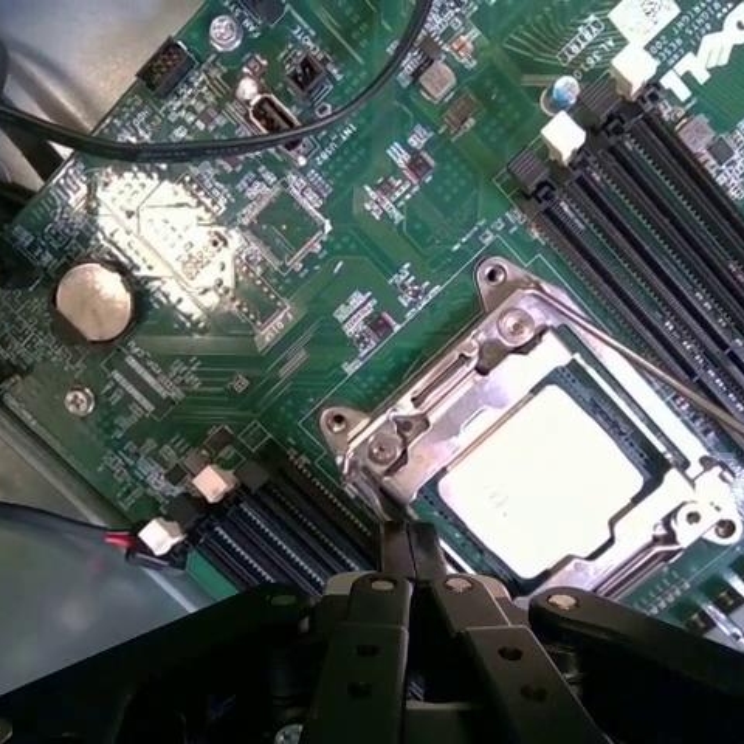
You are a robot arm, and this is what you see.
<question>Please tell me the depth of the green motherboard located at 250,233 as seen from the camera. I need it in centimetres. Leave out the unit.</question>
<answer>15.5</answer>
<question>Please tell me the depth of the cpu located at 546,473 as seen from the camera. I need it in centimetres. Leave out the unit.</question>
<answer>15.6</answer>
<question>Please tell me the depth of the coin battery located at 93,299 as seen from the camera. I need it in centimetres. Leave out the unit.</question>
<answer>15.5</answer>
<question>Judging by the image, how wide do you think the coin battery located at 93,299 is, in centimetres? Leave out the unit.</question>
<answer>2.2</answer>
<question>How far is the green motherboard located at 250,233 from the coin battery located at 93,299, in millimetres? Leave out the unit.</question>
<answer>43</answer>
